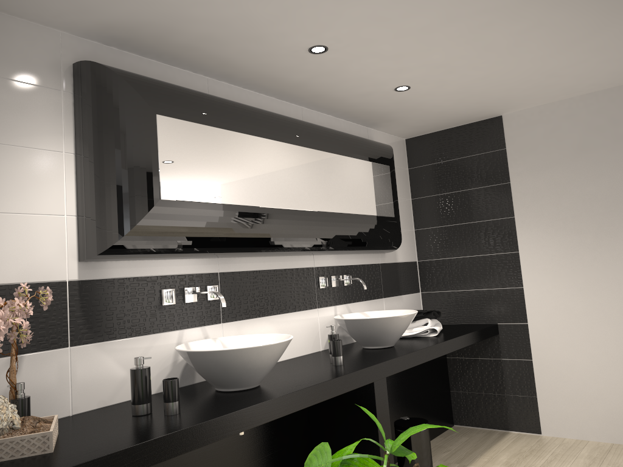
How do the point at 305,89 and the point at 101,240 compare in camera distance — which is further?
the point at 305,89

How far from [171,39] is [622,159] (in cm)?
319

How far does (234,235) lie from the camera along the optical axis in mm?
2802

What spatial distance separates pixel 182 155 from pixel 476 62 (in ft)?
6.06

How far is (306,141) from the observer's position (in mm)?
3347

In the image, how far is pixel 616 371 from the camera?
12.6ft

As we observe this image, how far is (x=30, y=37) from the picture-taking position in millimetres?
2318

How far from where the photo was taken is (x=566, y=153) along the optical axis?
13.4 ft

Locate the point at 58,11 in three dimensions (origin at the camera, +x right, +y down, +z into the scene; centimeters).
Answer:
(-107, -86, 227)

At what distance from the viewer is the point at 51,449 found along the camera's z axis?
1.73 meters

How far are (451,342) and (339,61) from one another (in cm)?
199

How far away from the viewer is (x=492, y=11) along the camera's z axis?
2.58 meters

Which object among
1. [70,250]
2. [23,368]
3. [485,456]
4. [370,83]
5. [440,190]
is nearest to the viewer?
[23,368]

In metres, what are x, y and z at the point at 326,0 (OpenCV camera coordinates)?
(0.07, -0.94, 2.36)

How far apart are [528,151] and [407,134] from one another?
1.04 m

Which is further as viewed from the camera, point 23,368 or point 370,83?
point 370,83

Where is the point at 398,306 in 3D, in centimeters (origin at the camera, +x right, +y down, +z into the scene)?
(72, 75, 445)

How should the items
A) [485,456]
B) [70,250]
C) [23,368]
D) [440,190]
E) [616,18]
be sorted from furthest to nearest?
[440,190] > [485,456] > [616,18] > [70,250] > [23,368]

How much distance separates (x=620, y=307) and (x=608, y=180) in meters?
0.91

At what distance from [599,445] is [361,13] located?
339 centimetres

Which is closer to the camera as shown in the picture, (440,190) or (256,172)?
(256,172)

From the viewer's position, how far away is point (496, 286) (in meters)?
4.38

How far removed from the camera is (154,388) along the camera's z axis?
2.56 metres
